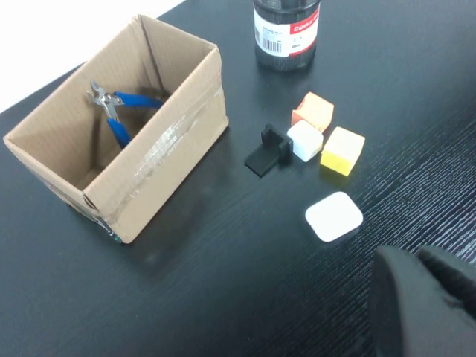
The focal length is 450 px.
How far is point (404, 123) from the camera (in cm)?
54.0
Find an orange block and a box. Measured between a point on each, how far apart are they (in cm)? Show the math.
Orange block: pixel (316, 111), depth ≈ 51.8 cm
Box: pixel (63, 141), depth ≈ 47.8 cm
Gap across the image ≈ 27.6 cm
Depth gap = 51.8 - 47.8 = 4.0 cm
Straight-line distance = √(gap across the image² + depth gap²) = √(27.6² + 4.0²) = 27.9 cm
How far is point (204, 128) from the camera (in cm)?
51.1
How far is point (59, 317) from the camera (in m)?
0.466
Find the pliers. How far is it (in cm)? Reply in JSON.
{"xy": [105, 100], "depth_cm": 48.0}
